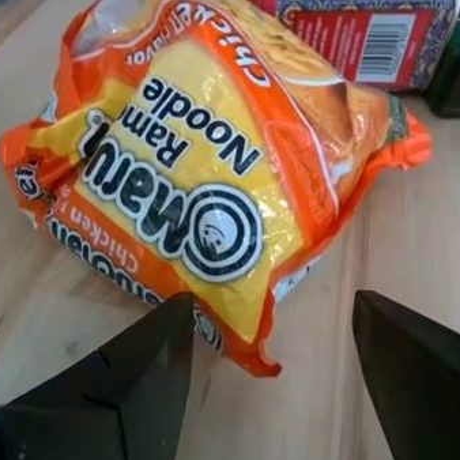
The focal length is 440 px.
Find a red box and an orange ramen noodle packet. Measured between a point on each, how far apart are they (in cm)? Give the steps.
Red box: at (359, 33), depth ≈ 18.0 cm
Orange ramen noodle packet: at (204, 177), depth ≈ 11.1 cm
Offset across the image ≈ 9.1 cm
Depth offset = 18.0 - 11.1 = 6.9 cm
Straight-line distance = √(offset across the image² + depth offset²) = √(9.1² + 6.9²) = 11.4 cm
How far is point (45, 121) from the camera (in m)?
0.141
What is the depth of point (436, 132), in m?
0.193
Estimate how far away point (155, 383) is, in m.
0.073
